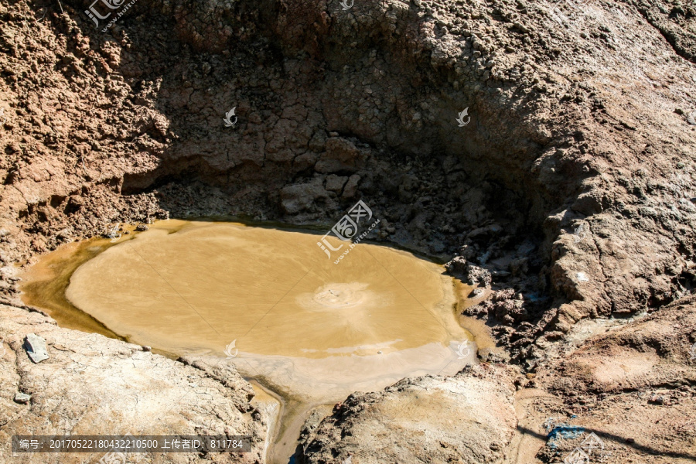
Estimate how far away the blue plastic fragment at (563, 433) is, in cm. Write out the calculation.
Edge pixels: (549, 432), (584, 430)
Actual size: about 27.6 cm
Size in pixels = sqrt((584 - 549)^2 + (432 - 430)^2) = 35 px
Focal length: about 580 px
Distance from the camera = focal length * actual size / size in pixels = 580 * 27.6 / 35 = 457.4 cm
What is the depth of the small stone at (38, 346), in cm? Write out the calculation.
Edge pixels: (30, 333), (39, 362)
Actual size: about 26.7 cm
Size in pixels = sqrt((39 - 30)^2 + (362 - 333)^2) = 30 px
Distance from the camera = focal length * actual size / size in pixels = 580 * 26.7 / 30 = 516.2 cm
